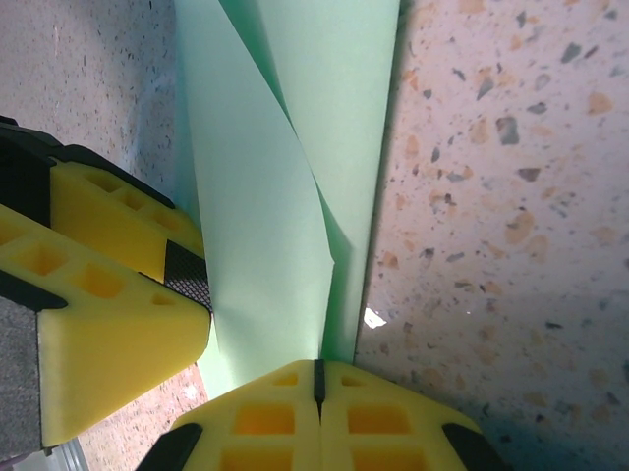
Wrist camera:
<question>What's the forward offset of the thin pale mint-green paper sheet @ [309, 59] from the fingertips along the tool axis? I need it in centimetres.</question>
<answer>2.7 cm</answer>
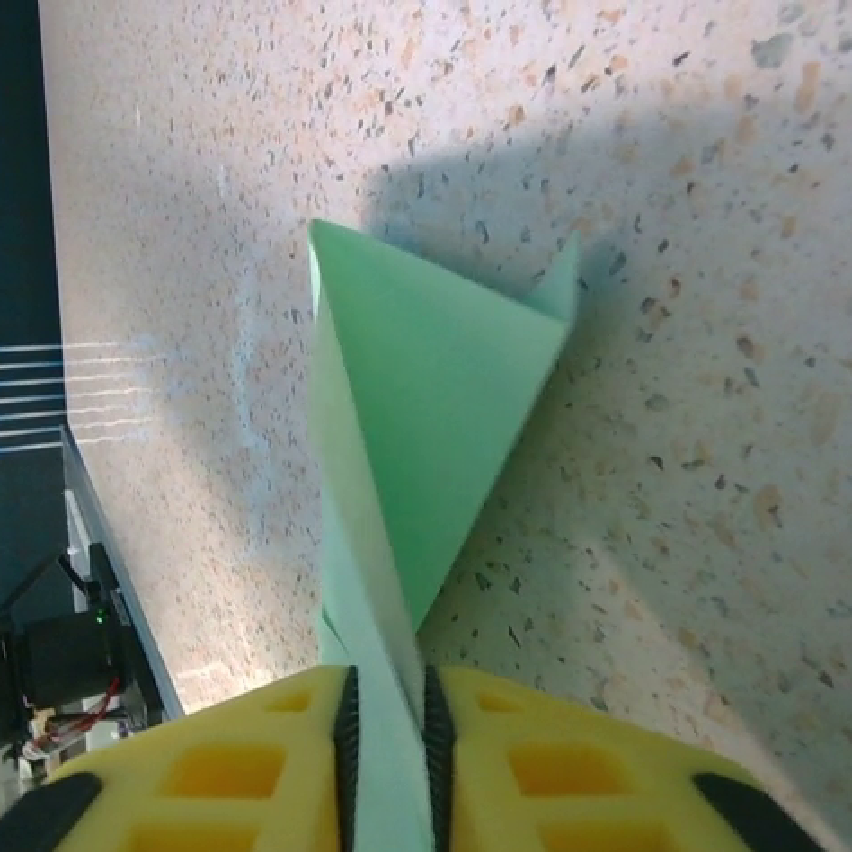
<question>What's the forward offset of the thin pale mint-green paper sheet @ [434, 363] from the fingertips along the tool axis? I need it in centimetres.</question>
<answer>5.1 cm</answer>
